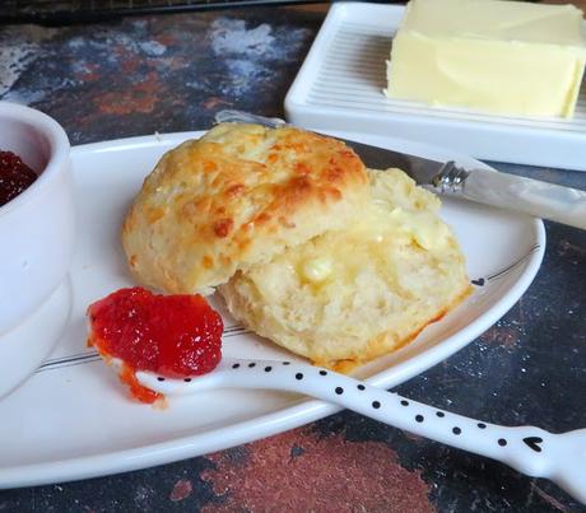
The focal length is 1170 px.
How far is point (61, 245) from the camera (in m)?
0.30
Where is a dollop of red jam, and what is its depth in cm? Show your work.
Position in the image: (156, 335)
Opposite edges: (91, 325), (221, 345)
Size in pixels = √((221 - 91)² + (345 - 325)²) = 132 px
Real size ≈ 3.2 cm
Depth = focal length · real size / size in pixels = 1170 · 3.2 / 132 = 28.4 cm
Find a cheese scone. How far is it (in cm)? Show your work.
Position in the image: (357, 281)
Opposite edges: (250, 327), (451, 236)
Size in pixels = √((451 - 250)² + (327 - 236)²) = 221 px
Real size ≈ 5.7 cm
Depth = focal length · real size / size in pixels = 1170 · 5.7 / 221 = 30.2 cm
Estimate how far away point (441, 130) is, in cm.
40.6
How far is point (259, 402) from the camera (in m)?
0.28
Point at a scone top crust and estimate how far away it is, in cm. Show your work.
Position in the image: (237, 203)
Opposite edges: (125, 248), (357, 157)
Size in pixels = √((357 - 125)² + (248 - 157)²) = 249 px
Real size ≈ 6.6 cm
Depth = focal length · real size / size in pixels = 1170 · 6.6 / 249 = 31.0 cm
